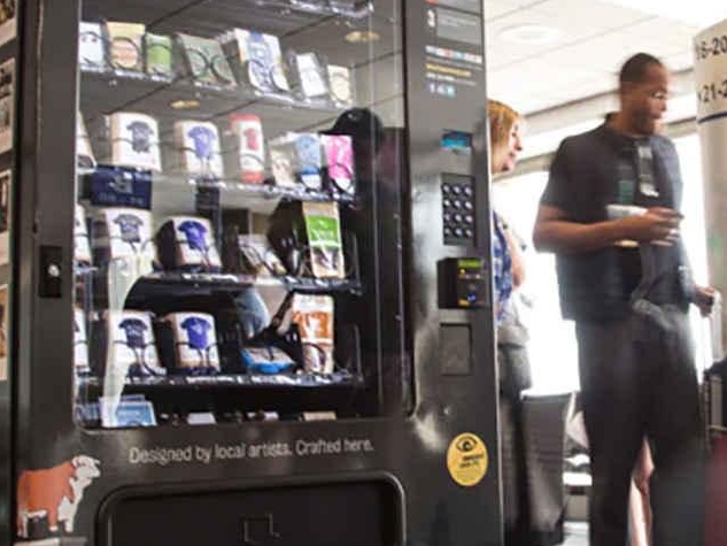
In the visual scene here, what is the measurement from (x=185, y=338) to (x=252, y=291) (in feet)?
0.63

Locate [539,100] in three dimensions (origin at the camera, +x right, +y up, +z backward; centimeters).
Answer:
(128, 126, -911)

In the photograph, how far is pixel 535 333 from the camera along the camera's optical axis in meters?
10.2

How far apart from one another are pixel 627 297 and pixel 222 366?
50.1 inches

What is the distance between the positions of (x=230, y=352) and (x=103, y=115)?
1.78 ft

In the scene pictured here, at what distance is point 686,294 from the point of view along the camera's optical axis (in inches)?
138

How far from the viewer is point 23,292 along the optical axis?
217 cm

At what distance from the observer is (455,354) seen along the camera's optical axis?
2573 millimetres

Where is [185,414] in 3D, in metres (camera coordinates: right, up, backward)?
(-0.36, -0.29, -2.74)

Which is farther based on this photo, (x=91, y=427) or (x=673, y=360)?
(x=673, y=360)

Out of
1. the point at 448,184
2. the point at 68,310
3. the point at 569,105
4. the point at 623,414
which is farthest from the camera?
the point at 569,105

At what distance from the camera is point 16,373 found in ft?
7.15

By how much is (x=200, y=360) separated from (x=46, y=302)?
494 millimetres

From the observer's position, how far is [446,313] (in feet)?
8.43

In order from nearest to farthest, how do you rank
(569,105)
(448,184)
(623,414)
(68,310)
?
(68,310)
(448,184)
(623,414)
(569,105)

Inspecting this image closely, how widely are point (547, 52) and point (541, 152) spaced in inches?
92.3

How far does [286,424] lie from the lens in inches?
94.5

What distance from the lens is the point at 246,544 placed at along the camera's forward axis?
2.34 m

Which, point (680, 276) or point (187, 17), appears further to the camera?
point (680, 276)

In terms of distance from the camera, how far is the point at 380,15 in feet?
8.88

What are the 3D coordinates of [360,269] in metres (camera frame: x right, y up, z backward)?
(0.00, 0.01, -2.69)

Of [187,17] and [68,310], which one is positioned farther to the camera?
[187,17]

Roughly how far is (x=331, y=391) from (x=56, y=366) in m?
0.74
